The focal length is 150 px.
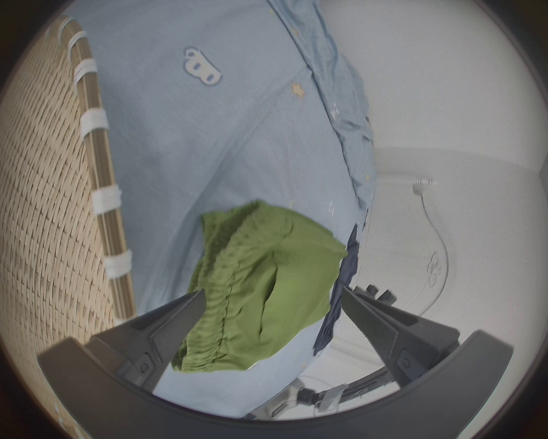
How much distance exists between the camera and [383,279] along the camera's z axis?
79.6 centimetres

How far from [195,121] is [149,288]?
0.152m

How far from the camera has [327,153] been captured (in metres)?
0.345

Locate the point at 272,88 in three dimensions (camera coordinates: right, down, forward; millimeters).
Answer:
(-2, -195, 175)

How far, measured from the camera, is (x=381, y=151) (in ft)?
4.264

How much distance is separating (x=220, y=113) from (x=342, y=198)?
466 mm

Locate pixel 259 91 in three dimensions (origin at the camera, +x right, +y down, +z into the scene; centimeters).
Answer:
(-1.9, -17.0, 15.9)

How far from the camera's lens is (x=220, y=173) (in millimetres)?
141

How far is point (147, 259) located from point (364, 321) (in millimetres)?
155

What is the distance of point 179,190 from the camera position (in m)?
0.111

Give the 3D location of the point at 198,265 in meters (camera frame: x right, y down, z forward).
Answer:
(-0.071, 0.044, 0.128)

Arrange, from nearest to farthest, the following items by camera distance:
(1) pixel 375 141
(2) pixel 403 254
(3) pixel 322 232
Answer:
(3) pixel 322 232 < (2) pixel 403 254 < (1) pixel 375 141

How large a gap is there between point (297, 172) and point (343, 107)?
0.300 meters

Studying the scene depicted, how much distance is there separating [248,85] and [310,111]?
177 mm

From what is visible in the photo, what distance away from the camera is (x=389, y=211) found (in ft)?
3.141

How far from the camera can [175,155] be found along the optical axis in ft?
0.338

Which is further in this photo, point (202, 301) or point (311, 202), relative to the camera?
point (311, 202)

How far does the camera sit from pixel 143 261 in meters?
0.090

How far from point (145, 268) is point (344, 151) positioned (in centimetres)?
57.1

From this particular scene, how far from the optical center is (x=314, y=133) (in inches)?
11.20

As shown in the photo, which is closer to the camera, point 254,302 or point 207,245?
point 207,245

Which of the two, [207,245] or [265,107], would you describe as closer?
[207,245]

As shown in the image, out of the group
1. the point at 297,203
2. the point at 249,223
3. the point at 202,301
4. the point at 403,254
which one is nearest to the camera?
the point at 202,301
